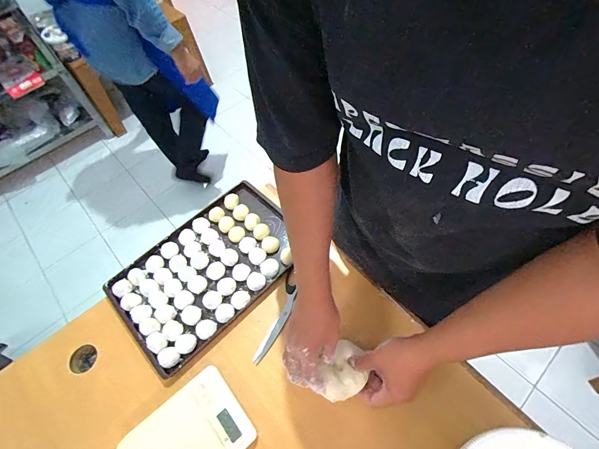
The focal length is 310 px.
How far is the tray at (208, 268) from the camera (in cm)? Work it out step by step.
Edges: (129, 332), (282, 216)
Actual size: about 39.1 cm
Apparent size = sqrt((282 - 129)^2 + (332 - 216)^2) = 192 px
Depth = focal length * actual size / apparent size = 310 * 39.1 / 192 = 63.1 cm
